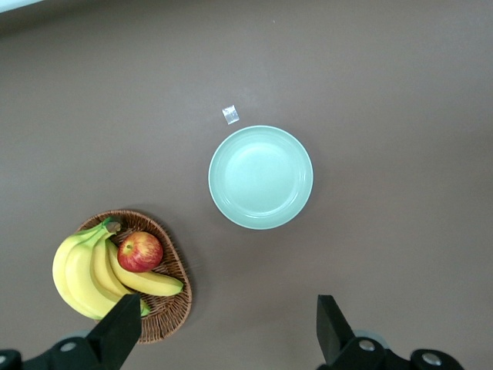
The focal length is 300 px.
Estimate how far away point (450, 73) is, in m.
0.574
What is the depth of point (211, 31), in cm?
54.8
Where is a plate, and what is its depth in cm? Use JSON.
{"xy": [260, 171], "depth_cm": 58.4}
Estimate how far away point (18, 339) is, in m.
0.615
